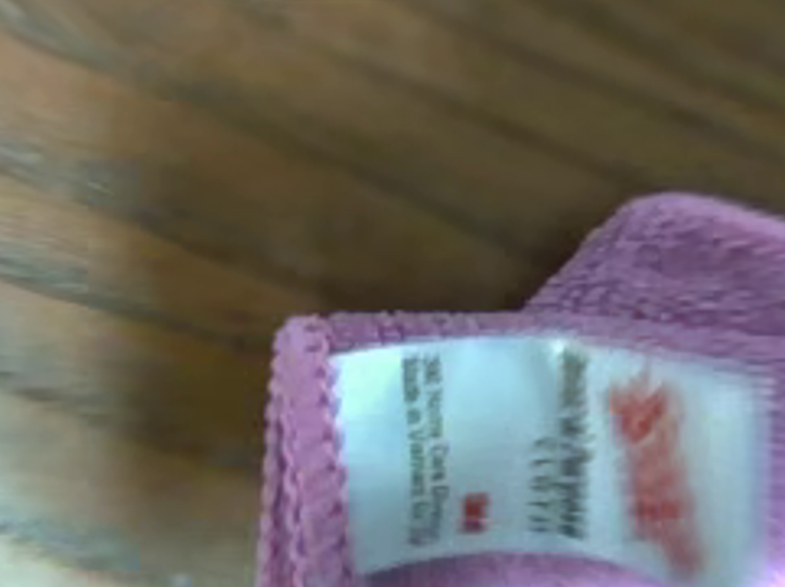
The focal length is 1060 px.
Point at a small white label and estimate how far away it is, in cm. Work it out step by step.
Position in the image: (539, 445)
Opposite edges: (538, 548), (561, 337)
Span in the image = √((561 - 538)² + (548 - 337)²) = 212 px
Actual span ≈ 2.4 cm
Distance = focal length · actual span / span in the image = 1060 · 2.4 / 212 = 12.0 cm
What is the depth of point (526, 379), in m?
0.114
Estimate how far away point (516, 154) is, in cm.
11.9
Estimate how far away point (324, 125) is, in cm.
11.2
